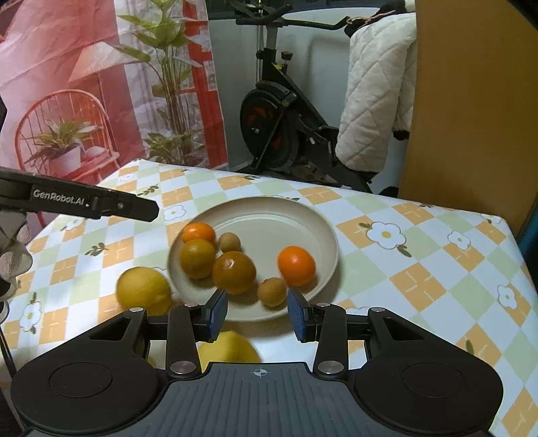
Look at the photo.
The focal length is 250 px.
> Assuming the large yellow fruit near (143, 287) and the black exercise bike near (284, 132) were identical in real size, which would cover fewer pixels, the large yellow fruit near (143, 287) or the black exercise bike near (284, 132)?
the black exercise bike
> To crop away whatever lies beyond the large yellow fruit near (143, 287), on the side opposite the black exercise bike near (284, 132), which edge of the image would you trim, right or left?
left
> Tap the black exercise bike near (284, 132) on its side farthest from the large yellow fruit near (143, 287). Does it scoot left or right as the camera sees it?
left
